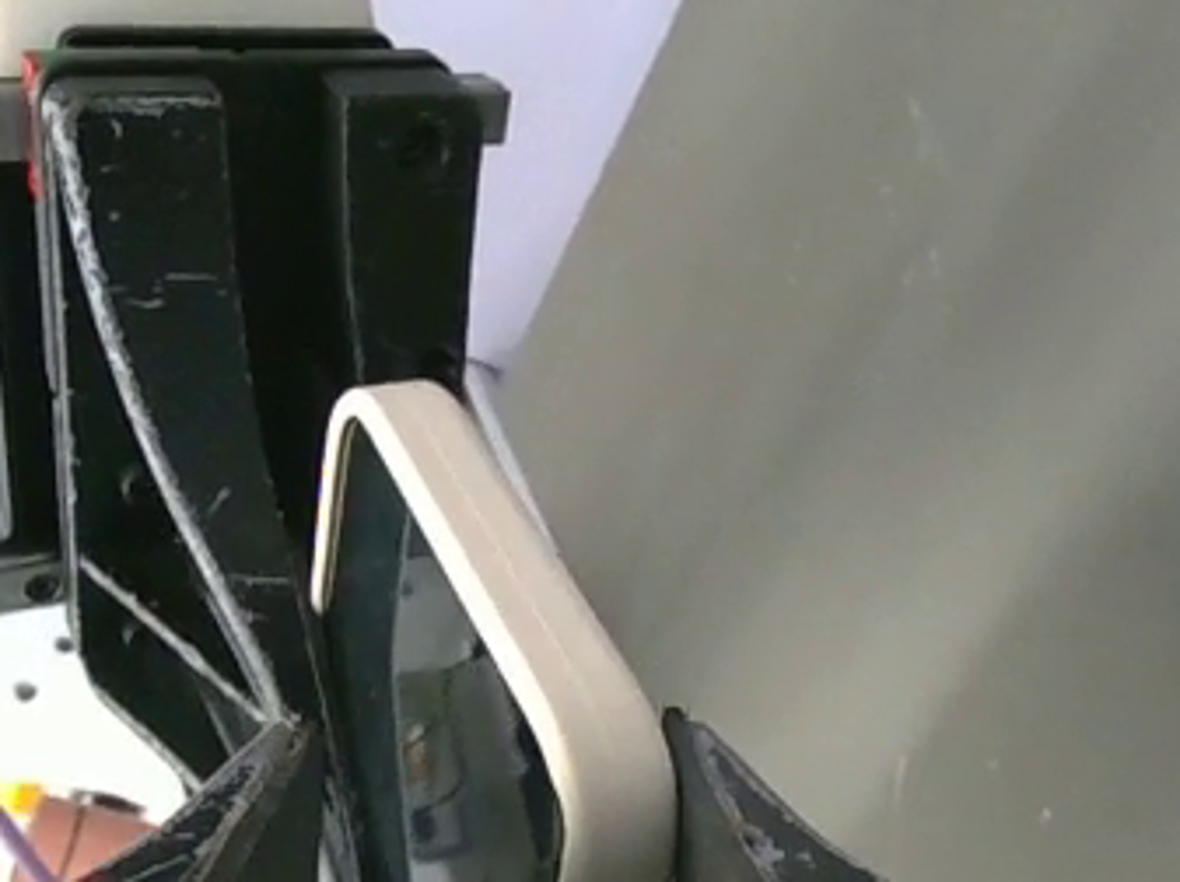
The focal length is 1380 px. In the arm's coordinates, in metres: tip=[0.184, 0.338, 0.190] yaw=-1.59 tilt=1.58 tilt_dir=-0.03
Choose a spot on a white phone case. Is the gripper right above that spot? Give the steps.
White phone case: pixel (582, 708)
Where the gripper would land: (490, 750)
Error right in the image ≈ 0.024 m
Error up in the image ≈ -0.011 m (as if seen from straight overhead; perspective puts the point's pixel above the landing spot)
Image right, in the arm's axes = (cos(yaw), sin(yaw)) = (cos(-1.59), sin(-1.59)) = (-0.019, -1.000)
Image up, in the arm's axes = (-sin(yaw), cos(yaw)) = (1.000, -0.019)
Move = error right × image right + error up × image up = 0.024 × (-0.019, -1.000) + (-0.011) × (1.000, -0.019) = (-0.011, -0.024) m
Goal = tip + move = (0.184, 0.338) + (-0.011, -0.024) = (0.173, 0.314) m
Distance to move = √((-0.011)² + (-0.024)²) = 0.026 m
Lined up (within 0.02 m)? 0.026 ≥ 0.02, so no
